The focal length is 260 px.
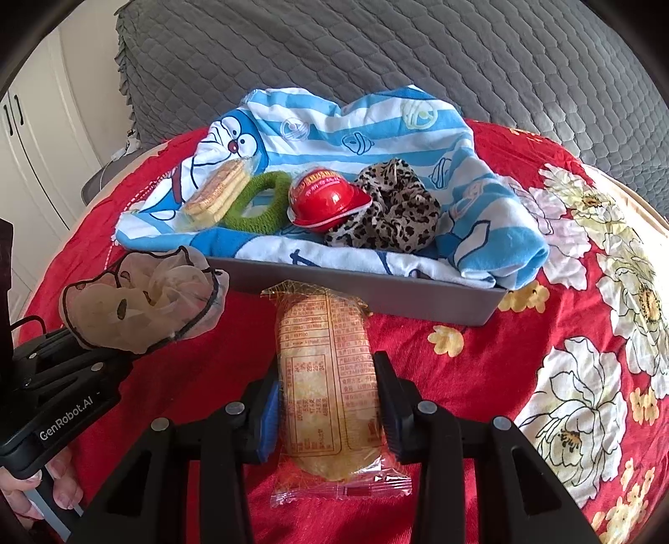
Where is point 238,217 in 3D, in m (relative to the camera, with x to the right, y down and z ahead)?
(-0.080, -0.064, 0.202)

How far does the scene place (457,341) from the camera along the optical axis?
133 mm

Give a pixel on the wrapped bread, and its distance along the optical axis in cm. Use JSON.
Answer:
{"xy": [326, 377], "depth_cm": 9.2}

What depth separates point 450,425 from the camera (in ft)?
0.212

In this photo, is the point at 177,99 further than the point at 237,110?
Yes

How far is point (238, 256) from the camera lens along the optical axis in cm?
15.0

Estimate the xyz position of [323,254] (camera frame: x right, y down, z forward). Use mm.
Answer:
(-5, -20, 134)

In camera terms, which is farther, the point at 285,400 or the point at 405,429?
the point at 285,400

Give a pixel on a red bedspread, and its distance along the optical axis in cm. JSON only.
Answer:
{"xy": [480, 377], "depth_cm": 11.7}

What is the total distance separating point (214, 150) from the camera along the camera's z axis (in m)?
0.231

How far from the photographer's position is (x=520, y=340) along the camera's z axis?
117 mm

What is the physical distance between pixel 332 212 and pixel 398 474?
5.85 inches

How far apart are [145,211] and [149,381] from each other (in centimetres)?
16.5

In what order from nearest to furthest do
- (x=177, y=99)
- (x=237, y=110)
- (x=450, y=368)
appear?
(x=450, y=368) → (x=237, y=110) → (x=177, y=99)

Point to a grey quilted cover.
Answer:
[376, 62]

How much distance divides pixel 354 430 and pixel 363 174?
7.62 inches

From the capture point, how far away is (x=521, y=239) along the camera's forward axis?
0.091 m

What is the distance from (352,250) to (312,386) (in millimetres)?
72

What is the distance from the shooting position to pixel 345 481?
74 millimetres

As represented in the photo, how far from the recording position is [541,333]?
0.367 ft
